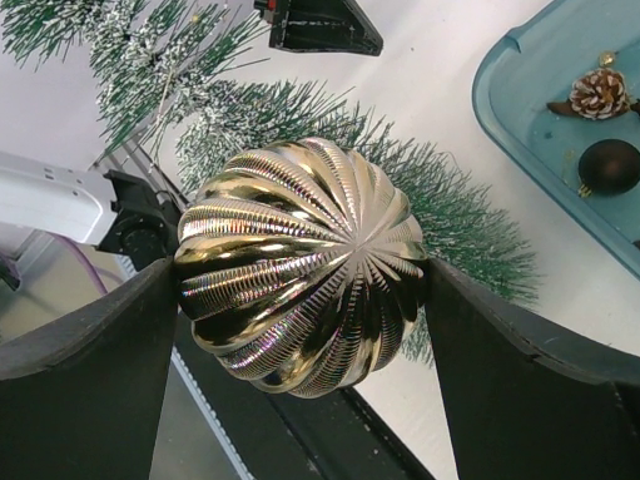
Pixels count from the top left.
<question>If this photo were flipped left-to-right, on which side would the pine cone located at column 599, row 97 appear, left or right?
[a] left
[b] right</question>
<answer>a</answer>
<question>For a time-of-flight sensor at the lens, would the dark brown ball or the ribbed gold ball ornament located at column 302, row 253 return its echo later? Pick the dark brown ball or the ribbed gold ball ornament.
[a] the dark brown ball
[b] the ribbed gold ball ornament</question>
<answer>a</answer>
<question>Which way does the dark brown ball travel if it's shoved inward, toward the photo's middle, left or right?
[a] right
[b] left</question>
<answer>b</answer>
<question>Is the dark brown ball lost if only the left half of the frame is kept?
[a] yes
[b] no</question>
<answer>a</answer>
<question>If the frame were rotated by one half-turn, where would the pine cone sit relative to the ribbed gold ball ornament, right or left?
[a] left
[b] right</question>
<answer>a</answer>
<question>Suppose a sound pulse were emitted from the camera. Which would it hit later, the pine cone or the ribbed gold ball ornament?
[a] the pine cone
[b] the ribbed gold ball ornament</question>
<answer>a</answer>
